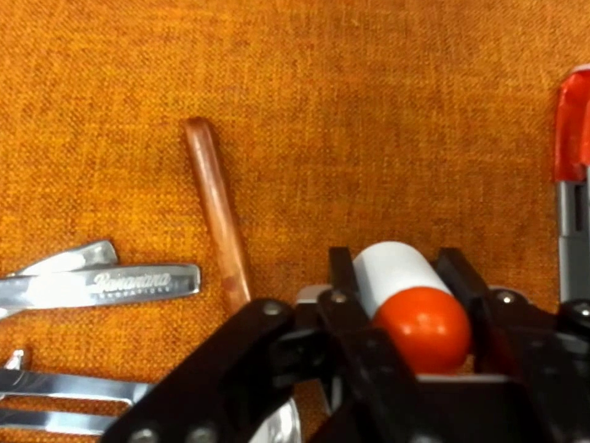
Between the point at [390, 25] and the grey crate seen at [574, 258], the object deeper in the scene is the point at [390, 25].
From the lens, the wooden handle seen at [218, 208] is about 178 millimetres away.
The straight-line distance between the wooden handle seen at [218, 208] and the grey crate seen at [574, 258] is 144 millimetres.
